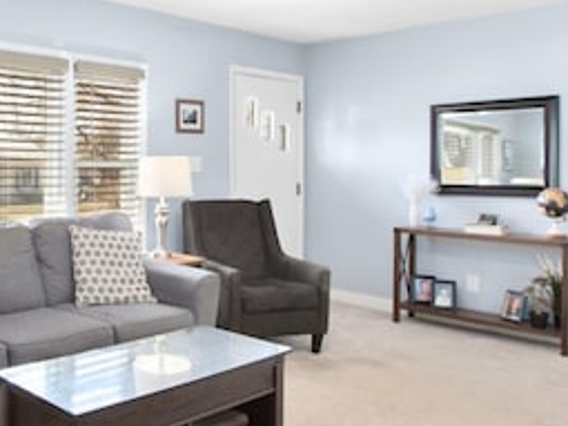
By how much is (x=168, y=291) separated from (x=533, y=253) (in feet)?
9.37

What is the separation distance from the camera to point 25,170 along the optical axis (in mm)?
3843

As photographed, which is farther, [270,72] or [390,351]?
[270,72]

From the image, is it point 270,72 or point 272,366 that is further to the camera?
point 270,72

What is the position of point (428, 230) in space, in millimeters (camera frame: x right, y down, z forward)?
(1018, 123, 5302)

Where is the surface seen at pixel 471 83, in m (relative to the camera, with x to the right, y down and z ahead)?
(1.37, -1.01, 5.47)

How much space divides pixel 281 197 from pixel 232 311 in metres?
1.95

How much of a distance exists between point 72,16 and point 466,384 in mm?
3278

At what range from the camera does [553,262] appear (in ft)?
17.0

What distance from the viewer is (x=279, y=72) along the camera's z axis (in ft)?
19.4

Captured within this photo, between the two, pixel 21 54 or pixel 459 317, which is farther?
pixel 459 317

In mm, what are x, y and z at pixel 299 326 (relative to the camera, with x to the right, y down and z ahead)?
(61, 738, 4402)

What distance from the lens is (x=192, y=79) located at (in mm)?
5008

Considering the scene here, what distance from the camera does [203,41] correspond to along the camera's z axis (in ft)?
16.7

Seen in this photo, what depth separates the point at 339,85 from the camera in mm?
6086

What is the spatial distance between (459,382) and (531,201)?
5.79 ft

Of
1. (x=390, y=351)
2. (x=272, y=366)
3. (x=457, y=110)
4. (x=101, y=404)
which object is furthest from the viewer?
(x=457, y=110)

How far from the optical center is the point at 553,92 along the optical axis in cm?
514

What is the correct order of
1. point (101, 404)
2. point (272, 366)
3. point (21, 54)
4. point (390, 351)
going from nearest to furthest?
point (101, 404)
point (272, 366)
point (21, 54)
point (390, 351)

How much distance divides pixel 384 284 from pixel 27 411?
417 centimetres

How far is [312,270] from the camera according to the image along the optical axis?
15.0ft

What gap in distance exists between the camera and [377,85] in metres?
5.89

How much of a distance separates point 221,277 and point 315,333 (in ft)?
2.37
